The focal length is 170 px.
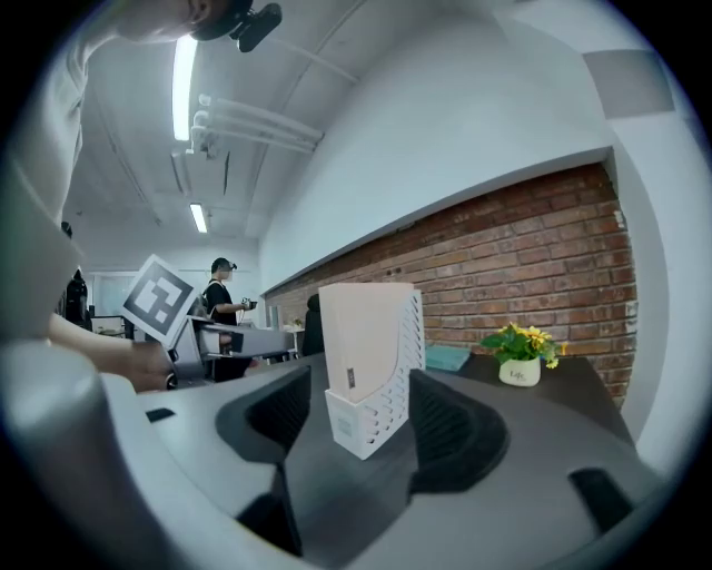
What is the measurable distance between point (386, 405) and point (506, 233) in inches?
29.02

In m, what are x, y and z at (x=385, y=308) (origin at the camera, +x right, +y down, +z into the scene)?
(0.056, 0.049, 0.329)

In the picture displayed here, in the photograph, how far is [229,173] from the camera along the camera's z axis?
2.10m

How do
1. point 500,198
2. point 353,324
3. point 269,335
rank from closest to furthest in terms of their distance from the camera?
1. point 269,335
2. point 353,324
3. point 500,198

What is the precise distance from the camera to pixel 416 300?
1.357ft

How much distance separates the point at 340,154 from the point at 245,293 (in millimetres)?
4391

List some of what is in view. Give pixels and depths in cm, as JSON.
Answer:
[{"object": "holder", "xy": [377, 426], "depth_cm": 26.7}]

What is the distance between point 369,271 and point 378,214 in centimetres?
39.1

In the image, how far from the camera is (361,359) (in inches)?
10.77

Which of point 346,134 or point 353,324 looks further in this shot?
point 346,134

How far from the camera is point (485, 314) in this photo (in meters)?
0.60

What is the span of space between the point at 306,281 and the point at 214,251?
12.809 feet

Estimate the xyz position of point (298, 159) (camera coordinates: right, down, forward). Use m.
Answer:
(-0.849, -1.810, 2.035)

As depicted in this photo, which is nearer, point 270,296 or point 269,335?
point 269,335

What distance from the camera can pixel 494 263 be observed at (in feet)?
1.87

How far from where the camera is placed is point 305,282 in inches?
78.82

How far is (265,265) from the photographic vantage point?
3563 millimetres

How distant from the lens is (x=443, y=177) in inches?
23.22
